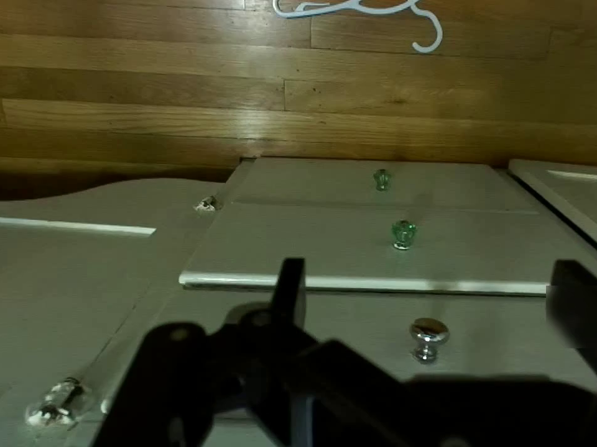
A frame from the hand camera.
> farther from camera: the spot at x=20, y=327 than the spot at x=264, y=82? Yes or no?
no
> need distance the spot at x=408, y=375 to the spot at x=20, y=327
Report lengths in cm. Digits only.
33.0
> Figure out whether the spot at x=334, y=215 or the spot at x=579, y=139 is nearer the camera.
spot at x=334, y=215
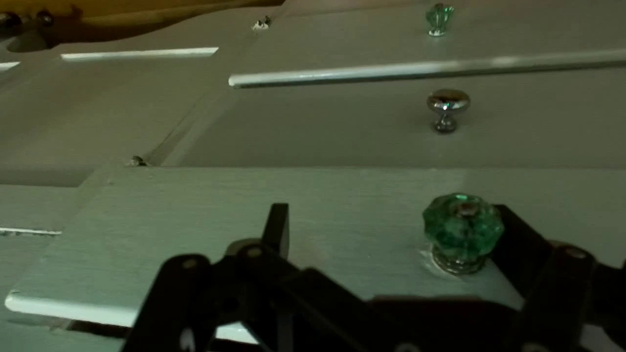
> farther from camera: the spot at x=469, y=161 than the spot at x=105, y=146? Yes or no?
no
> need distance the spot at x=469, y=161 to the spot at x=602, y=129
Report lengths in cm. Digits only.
9.9
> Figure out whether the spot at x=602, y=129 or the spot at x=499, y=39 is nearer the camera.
spot at x=602, y=129
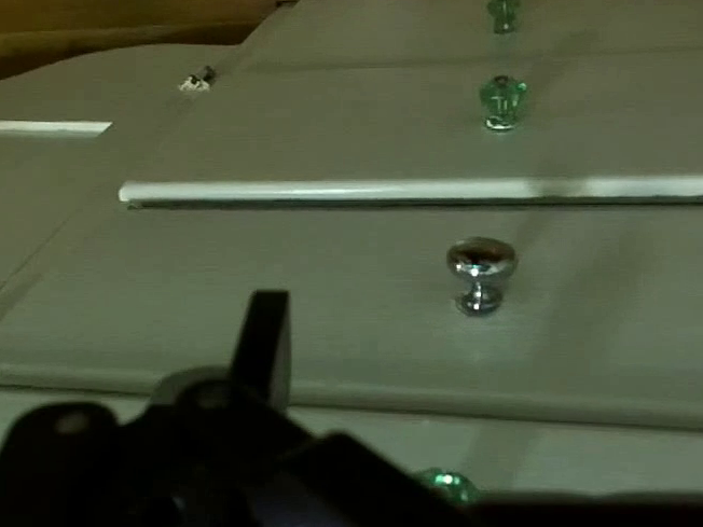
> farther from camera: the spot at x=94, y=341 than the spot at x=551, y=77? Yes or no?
no
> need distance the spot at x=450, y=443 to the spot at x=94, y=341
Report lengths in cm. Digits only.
17.8
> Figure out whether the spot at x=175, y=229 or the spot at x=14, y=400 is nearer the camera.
spot at x=14, y=400
